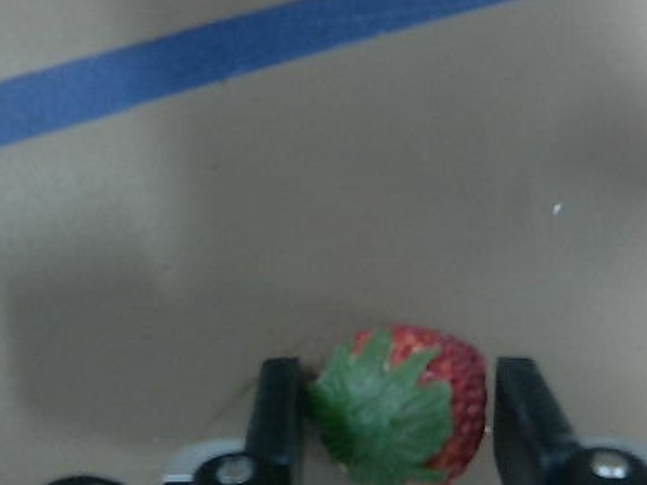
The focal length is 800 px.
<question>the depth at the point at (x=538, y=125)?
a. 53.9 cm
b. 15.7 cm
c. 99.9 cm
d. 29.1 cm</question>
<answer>b.</answer>
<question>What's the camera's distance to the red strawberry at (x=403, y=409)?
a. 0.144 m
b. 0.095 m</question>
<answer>a.</answer>
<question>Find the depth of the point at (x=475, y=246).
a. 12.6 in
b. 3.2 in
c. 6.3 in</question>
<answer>c.</answer>
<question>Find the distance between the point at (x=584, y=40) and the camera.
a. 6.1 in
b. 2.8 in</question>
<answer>a.</answer>
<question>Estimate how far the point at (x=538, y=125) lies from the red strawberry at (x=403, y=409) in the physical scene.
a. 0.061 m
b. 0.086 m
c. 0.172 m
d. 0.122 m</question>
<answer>a.</answer>
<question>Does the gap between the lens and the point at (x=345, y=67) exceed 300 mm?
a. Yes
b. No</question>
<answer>b.</answer>
